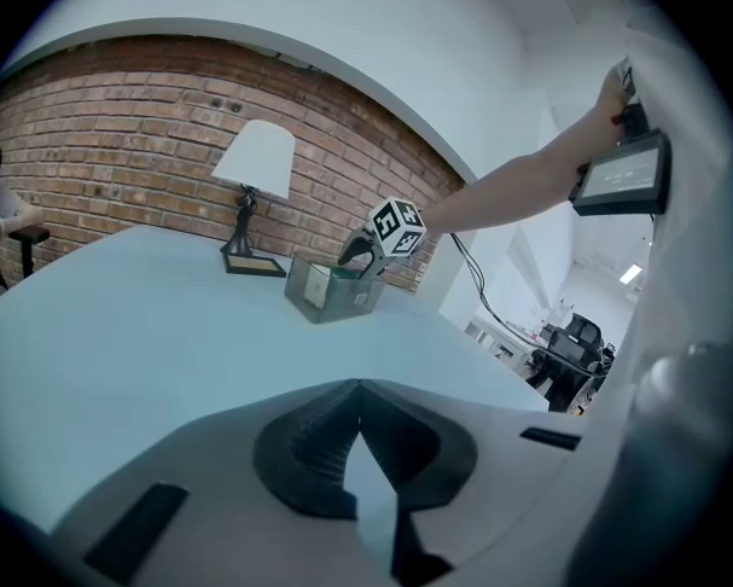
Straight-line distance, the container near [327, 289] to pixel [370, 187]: 22 inches.
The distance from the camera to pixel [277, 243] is 24 inches.
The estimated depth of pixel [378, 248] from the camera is 14 inches.
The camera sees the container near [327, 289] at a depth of 12 inches.
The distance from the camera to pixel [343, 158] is 22 inches.
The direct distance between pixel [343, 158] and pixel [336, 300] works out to 22 inches.
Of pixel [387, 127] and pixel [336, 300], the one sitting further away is pixel [387, 127].
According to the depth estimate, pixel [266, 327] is 10 inches from the camera.
